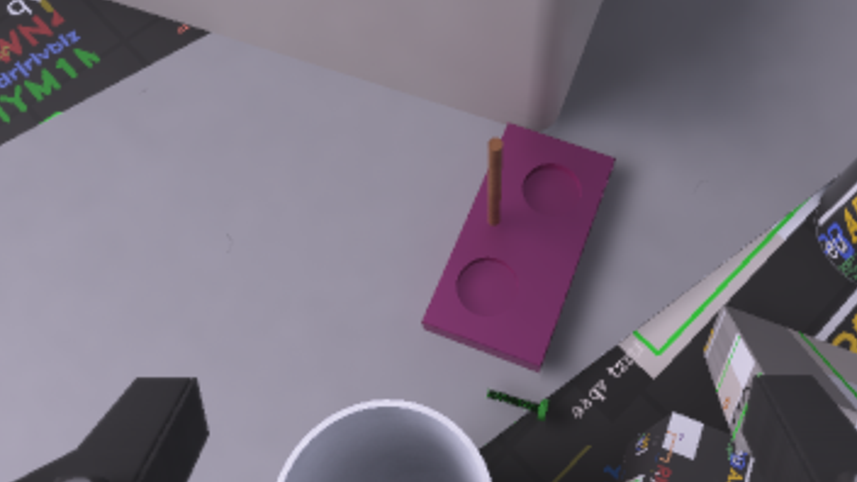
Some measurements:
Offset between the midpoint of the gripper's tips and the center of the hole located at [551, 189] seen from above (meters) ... 0.11
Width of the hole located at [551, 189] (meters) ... 0.02
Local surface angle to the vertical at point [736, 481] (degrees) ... 90
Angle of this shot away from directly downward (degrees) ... 23
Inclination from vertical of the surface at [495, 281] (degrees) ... 89
